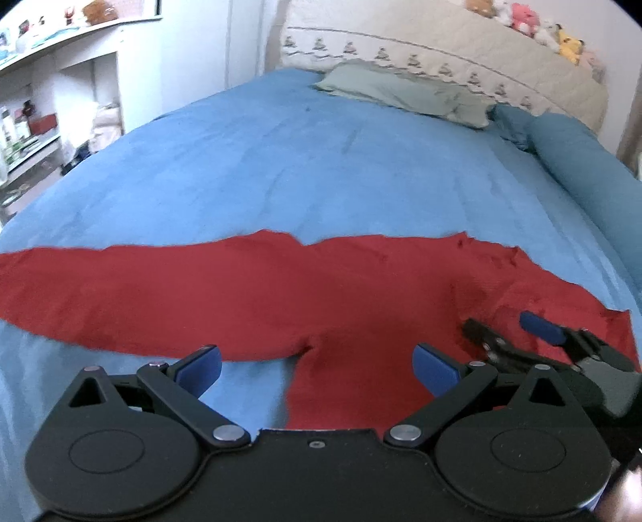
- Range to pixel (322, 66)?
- 114.6 cm
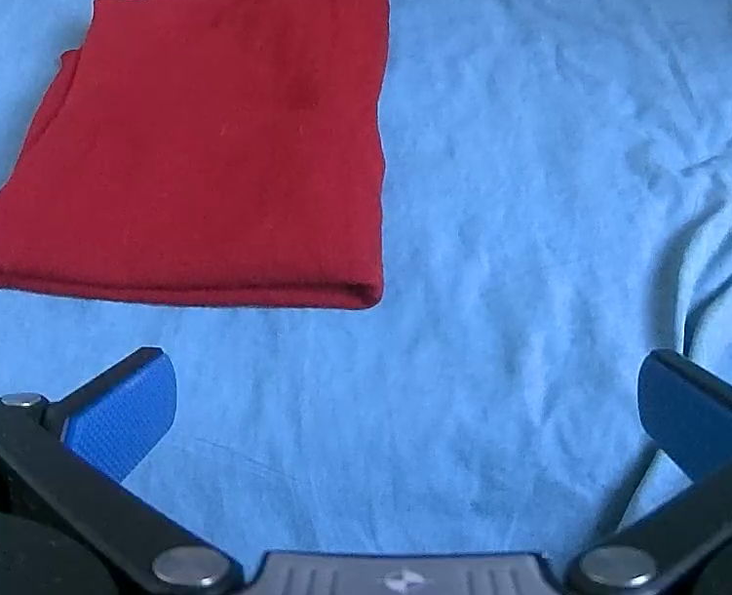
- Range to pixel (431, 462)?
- 32.9 cm
